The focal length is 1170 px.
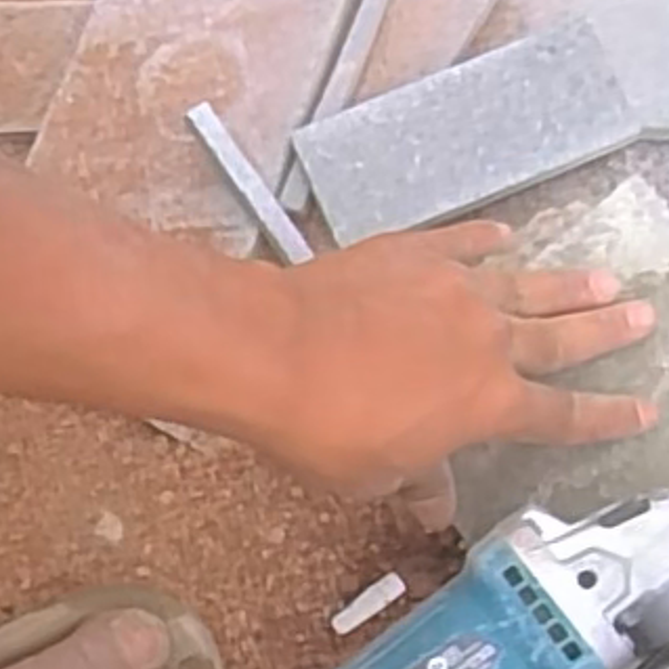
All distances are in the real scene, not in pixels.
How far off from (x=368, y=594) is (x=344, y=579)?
0.013 meters

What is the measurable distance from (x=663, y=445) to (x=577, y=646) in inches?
4.51

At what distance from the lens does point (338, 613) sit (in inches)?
20.31

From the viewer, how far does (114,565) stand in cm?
52.9

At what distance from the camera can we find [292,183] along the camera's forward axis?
1.856 ft

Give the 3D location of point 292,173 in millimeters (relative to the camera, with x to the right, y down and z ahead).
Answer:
(-19, -75, 566)

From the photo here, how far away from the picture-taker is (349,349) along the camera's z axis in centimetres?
39.2

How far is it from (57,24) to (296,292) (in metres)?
0.330

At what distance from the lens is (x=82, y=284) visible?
1.091ft

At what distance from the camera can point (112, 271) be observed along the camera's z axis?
34.0 cm

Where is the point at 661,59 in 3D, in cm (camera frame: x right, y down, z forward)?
(15.8, -13.1, 57.7)

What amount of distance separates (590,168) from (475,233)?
141 mm

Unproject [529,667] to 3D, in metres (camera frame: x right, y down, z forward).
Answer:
(0.067, 0.115, 0.394)

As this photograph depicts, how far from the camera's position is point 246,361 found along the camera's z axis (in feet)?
1.202

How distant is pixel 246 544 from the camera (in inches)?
20.86

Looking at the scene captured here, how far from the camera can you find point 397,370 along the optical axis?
1.306ft
